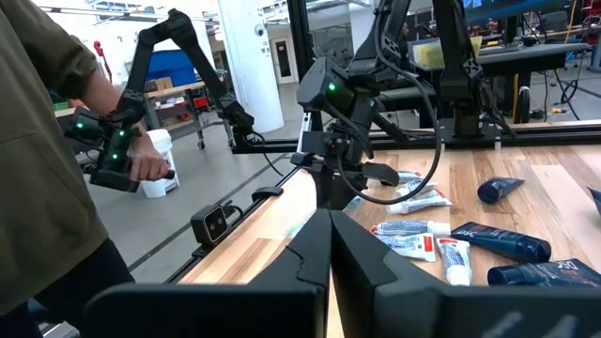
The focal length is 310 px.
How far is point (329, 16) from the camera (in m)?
5.049
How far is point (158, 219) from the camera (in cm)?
257.7
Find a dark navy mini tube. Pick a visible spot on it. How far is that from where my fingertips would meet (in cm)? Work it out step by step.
Where the fingertips would meet: at (330, 223), depth ≈ 10.9 cm
Dark navy mini tube: at (522, 248), depth ≈ 32.5 cm
Ahead = object depth - fingertip depth = 32.5 - 10.9 = 21.6 cm
Right of the fingertips ≈ 22.8 cm
Down from the fingertips ≈ 6.4 cm
Total distance = √(ahead² + right² + down²) = √(21.6² + 22.8² + 6.4²) = 32.1 cm
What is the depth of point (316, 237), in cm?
8.2
